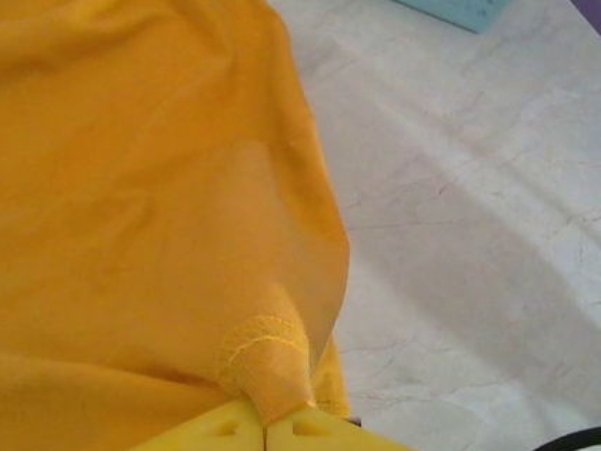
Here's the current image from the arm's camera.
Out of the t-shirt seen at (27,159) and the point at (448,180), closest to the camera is the t-shirt seen at (27,159).
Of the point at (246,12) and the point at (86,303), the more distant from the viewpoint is the point at (246,12).
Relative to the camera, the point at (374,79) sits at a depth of 0.46m.
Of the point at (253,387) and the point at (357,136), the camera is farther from the point at (357,136).
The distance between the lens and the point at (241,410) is 0.08m.
